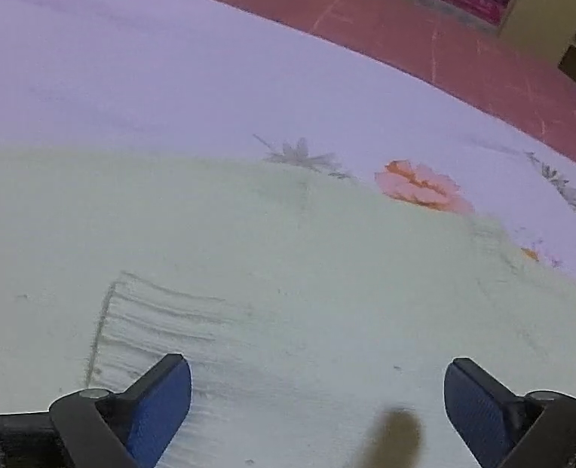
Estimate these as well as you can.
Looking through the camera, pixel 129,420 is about 10.2 centimeters away.
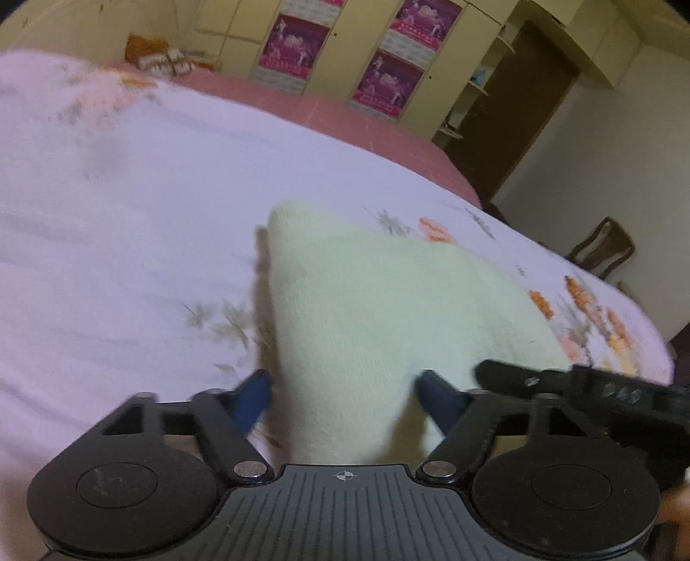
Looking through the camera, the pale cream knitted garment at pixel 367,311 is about 15.8 centimeters away.
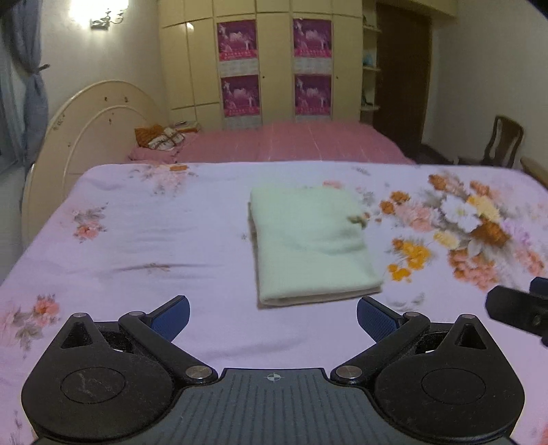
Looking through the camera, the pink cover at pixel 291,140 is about 168.4 centimeters away.
